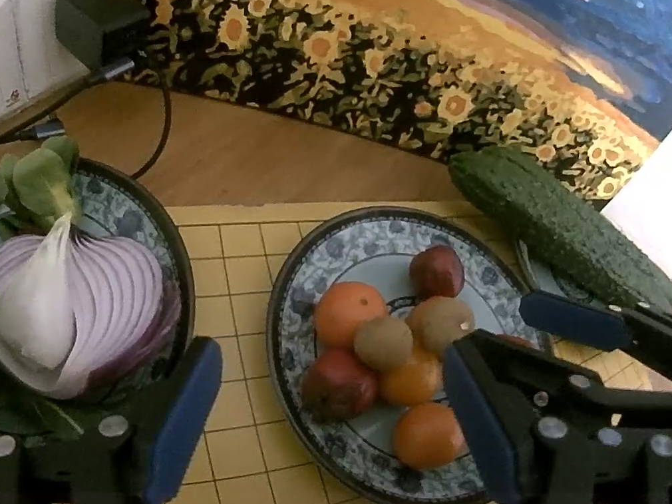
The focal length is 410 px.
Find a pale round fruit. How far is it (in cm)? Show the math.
Pixel: (381, 341)
Endpoints: (354, 350), (412, 338)
Size in pixels = √((412 − 354)² + (350 − 338)²) = 59 px
Actual size ≈ 2.4 cm
Distance from the camera = focal length × actual size ÷ size in pixels = 410 × 2.4 ÷ 59 = 16.7 cm
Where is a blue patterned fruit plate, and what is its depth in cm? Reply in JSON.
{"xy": [370, 245], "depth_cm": 23.7}
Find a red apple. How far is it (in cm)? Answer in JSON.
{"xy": [340, 387], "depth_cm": 15.5}
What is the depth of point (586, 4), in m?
0.209
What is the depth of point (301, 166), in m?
0.281
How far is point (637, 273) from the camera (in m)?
0.254
